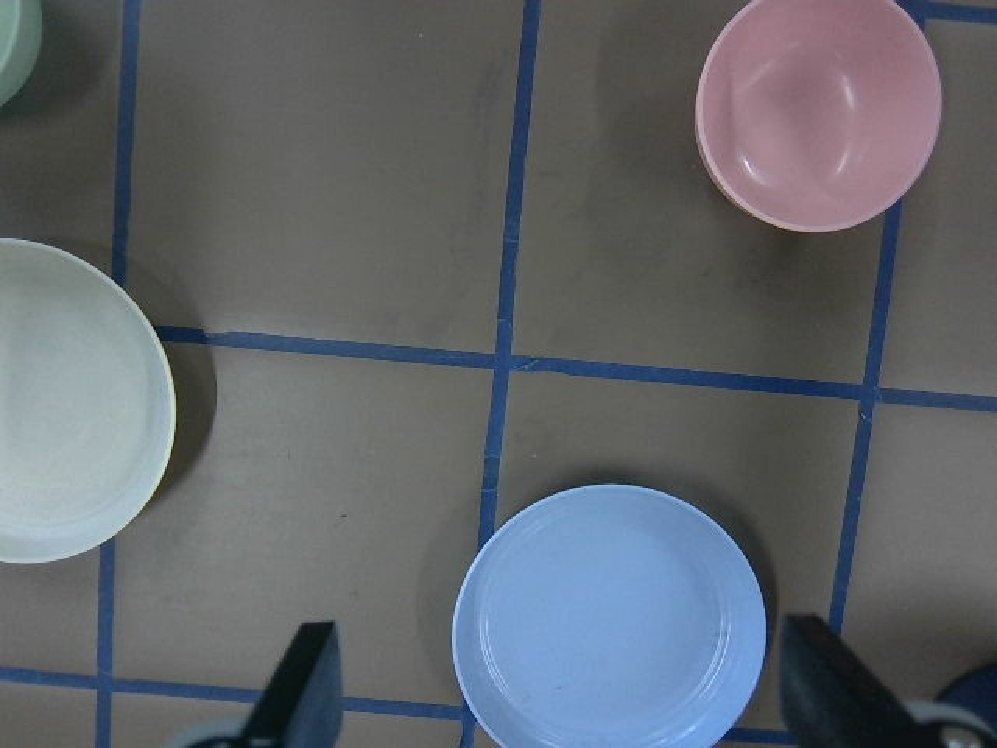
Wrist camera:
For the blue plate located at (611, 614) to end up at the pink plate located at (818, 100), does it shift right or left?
right
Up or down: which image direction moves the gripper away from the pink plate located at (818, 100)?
down
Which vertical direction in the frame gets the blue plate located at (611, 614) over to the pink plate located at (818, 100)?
up
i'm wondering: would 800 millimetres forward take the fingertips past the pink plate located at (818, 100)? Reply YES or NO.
YES
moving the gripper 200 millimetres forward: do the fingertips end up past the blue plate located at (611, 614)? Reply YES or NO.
NO
